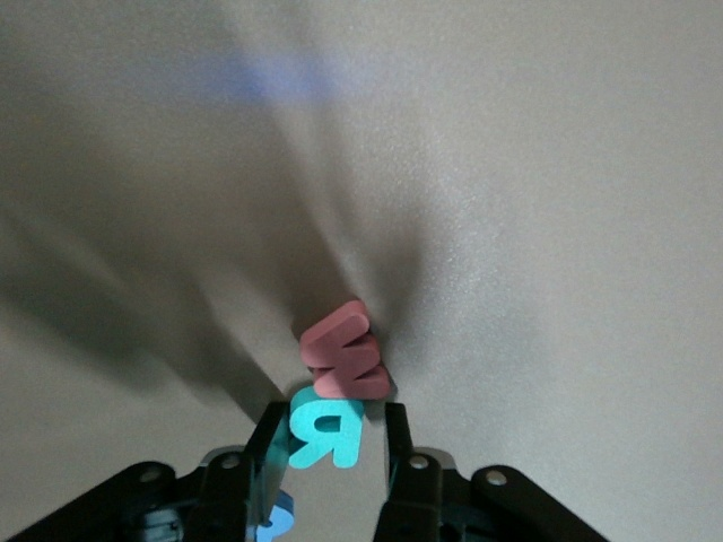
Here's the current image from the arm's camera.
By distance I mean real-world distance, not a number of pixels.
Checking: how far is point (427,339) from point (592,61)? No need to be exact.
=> 92 mm or so.
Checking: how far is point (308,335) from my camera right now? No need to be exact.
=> I'd say 138 mm.
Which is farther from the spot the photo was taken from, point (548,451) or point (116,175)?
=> Point (548,451), it's more distant.
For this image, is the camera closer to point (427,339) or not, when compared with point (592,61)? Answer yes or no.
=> no
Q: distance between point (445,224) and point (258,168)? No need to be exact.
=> About 55 mm apart.
